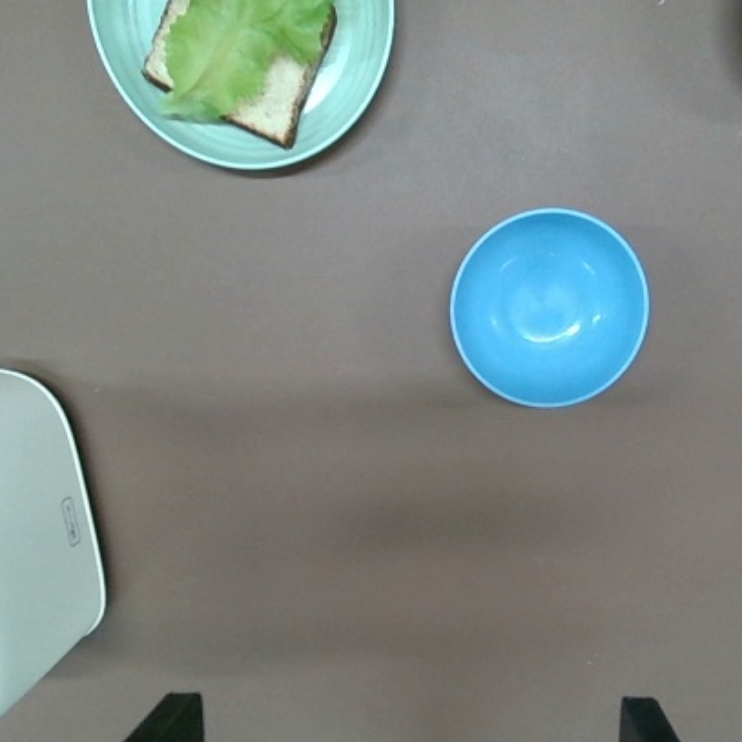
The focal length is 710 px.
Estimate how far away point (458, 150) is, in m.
0.500
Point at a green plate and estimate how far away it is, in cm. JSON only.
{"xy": [318, 135], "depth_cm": 48.6}
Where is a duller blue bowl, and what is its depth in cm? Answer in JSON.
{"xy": [549, 301], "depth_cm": 51.5}
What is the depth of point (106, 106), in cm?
49.2
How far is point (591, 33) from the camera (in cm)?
47.9
